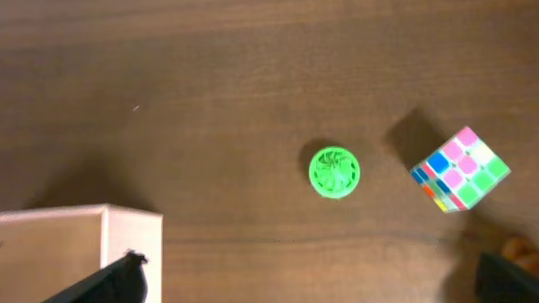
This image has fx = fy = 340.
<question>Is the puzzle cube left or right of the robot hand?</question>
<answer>right</answer>
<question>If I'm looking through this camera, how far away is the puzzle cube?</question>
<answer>about 31.3 cm</answer>
